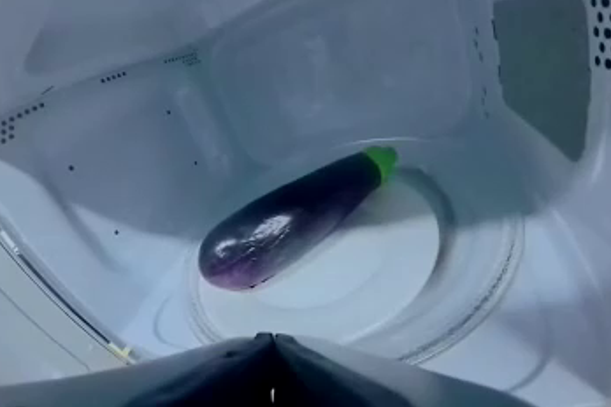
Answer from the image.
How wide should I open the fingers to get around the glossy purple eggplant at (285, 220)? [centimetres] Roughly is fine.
4 centimetres.
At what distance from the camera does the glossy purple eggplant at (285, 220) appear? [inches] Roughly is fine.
6 inches.
